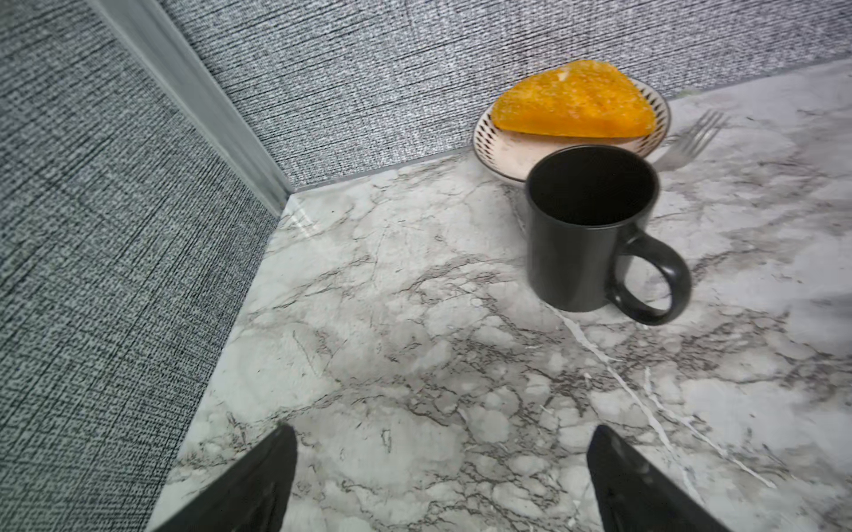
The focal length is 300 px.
The gap between the jaw tips and the metal fork seen at (x=693, y=141) is about 40.0 cm.
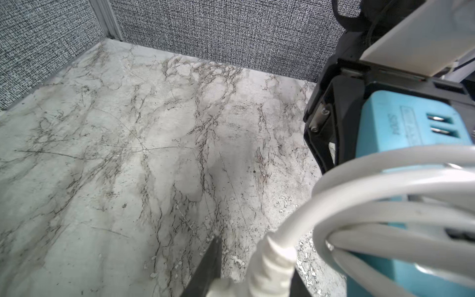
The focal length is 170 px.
The gap between the jaw tips and the light-blue power strip seen at (x=403, y=121) is about 10.7 cm.
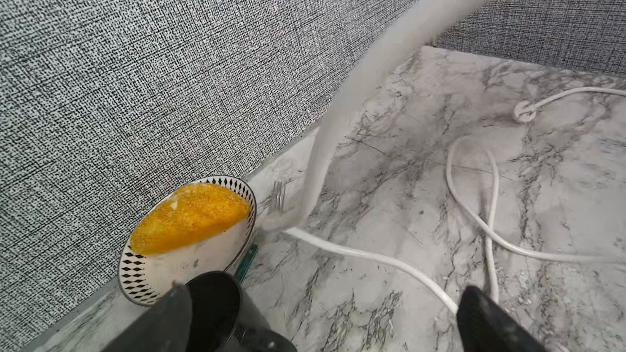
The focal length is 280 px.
The gap between the jaw tips and the black mug seen at (x=233, y=344) is about 20.8 cm.
